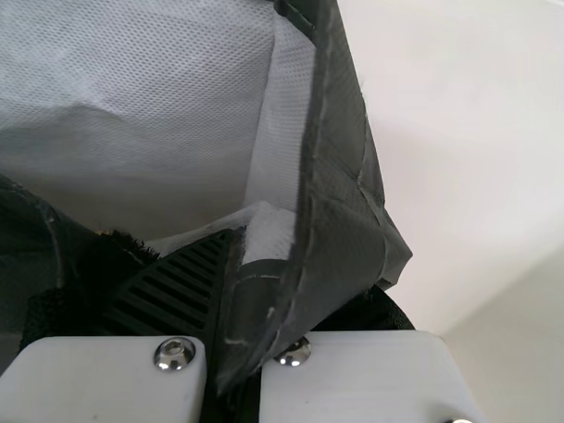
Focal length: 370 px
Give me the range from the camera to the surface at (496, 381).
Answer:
0.41 m
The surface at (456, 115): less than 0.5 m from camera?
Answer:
yes
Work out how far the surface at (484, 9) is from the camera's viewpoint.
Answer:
0.22 m
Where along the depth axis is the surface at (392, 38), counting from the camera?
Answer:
0.23 m
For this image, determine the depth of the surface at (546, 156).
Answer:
0.29 m
